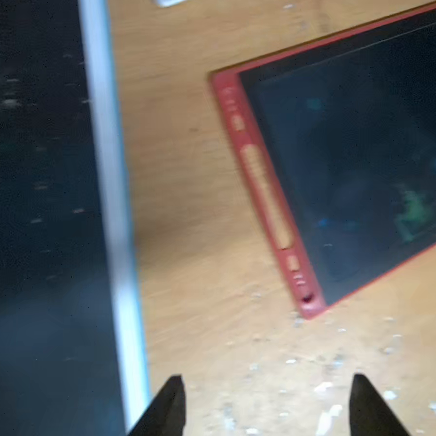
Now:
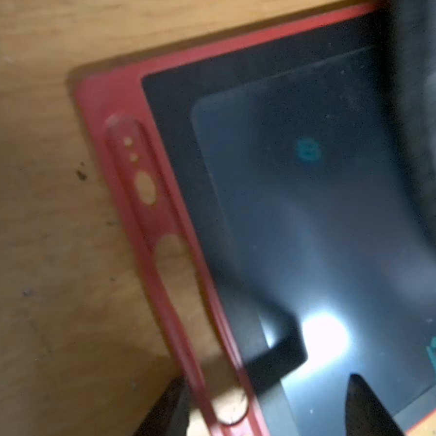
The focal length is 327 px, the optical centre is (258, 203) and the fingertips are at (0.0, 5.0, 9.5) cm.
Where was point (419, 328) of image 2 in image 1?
[388, 208]
